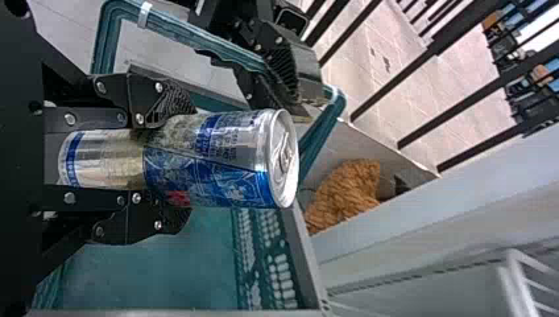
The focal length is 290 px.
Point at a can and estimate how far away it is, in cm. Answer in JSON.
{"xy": [216, 160], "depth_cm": 13.5}
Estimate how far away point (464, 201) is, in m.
0.22
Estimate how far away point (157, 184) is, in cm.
14.7
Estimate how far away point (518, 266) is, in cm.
22.0
